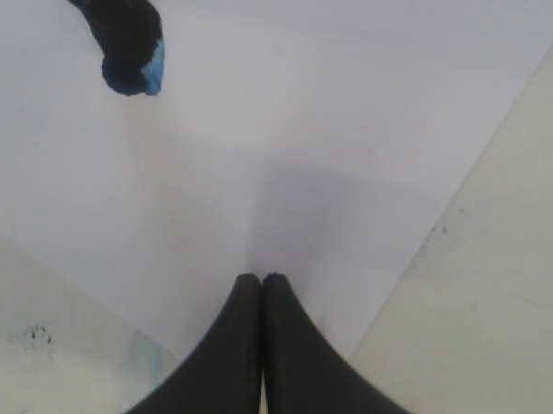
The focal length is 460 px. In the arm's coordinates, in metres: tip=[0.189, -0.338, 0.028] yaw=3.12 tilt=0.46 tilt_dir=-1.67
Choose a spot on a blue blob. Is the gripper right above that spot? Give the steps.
Blue blob: pixel (151, 70)
Where the gripper would land: (258, 302)
Gap right in the image ≈ -0.031 m
Gap up in the image ≈ 0.066 m
Image right, in the arm's axes = (cos(yaw), sin(yaw)) = (cos(3.12), sin(3.12)) = (-1.000, 0.022)
Image up, in the arm's axes = (-sin(yaw), cos(yaw)) = (-0.022, -1.000)
Move = gap right × image right + gap up × image up = -0.031 × (-1.000, 0.022) + 0.066 × (-0.022, -1.000) = (0.030, -0.067) m
Goal = tip + move = (0.189, -0.338) + (0.030, -0.067) = (0.219, -0.405) m
Distance to move = √(0.030² + (-0.067)²) = 0.073 m
Lined up (within 0.02 m)? 0.073 ≥ 0.02, so no
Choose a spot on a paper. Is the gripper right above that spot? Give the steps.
Paper: pixel (321, 119)
Where the gripper would land: (258, 302)
Gap right in the image ≈ 0.019 m
Gap up in the image ≈ 0.053 m
Image right, in the arm's axes = (cos(yaw), sin(yaw)) = (cos(3.12), sin(3.12)) = (-1.000, 0.022)
Image up, in the arm's axes = (-sin(yaw), cos(yaw)) = (-0.022, -1.000)
Move = gap right × image right + gap up × image up = 0.019 × (-1.000, 0.022) + 0.053 × (-0.022, -1.000) = (-0.020, -0.053) m
Goal = tip + move = (0.189, -0.338) + (-0.020, -0.053) = (0.169, -0.391) m
Distance to move = √((-0.020)² + (-0.053)²) = 0.057 m
Lined up (within 0.02 m)? 0.057 ≥ 0.02, so no
